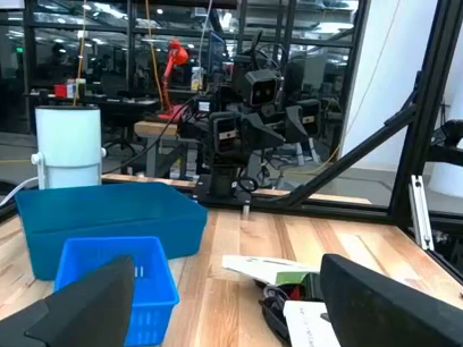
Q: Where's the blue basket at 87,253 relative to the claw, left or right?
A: left
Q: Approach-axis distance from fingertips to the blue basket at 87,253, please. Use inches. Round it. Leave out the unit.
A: 12
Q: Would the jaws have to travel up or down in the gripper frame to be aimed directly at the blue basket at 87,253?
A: down
